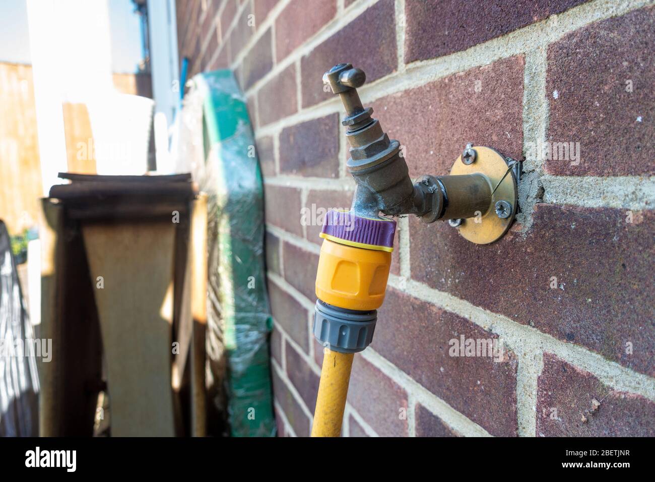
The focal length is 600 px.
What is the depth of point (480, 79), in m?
0.39
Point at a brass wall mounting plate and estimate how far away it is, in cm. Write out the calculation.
Position in the image: (502, 193)
Edge pixels: (489, 148), (489, 241)
Size in pixels = 241 - 148 = 93 px
Real size ~ 6.0 cm
Depth = focal length * real size / size in pixels = 600 * 6.0 / 93 = 38.7 cm
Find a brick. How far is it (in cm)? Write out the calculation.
Position in the image: (457, 116)
Edge pixels: (390, 137), (523, 95)
Size in pixels = sqrt((523 - 390)**2 + (137 - 95)**2) = 139 px
Real size ~ 9.6 cm
Depth = focal length * real size / size in pixels = 600 * 9.6 / 139 = 41.4 cm
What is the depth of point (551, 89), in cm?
34.4
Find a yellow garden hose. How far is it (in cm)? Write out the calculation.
Position in the image: (332, 394)
Edge pixels: (324, 436), (339, 352)
Size in pixels = sqrt((339 - 324)**2 + (436 - 352)**2) = 85 px
Real size ~ 5.4 cm
Depth = focal length * real size / size in pixels = 600 * 5.4 / 85 = 38.1 cm
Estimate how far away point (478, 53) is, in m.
0.39
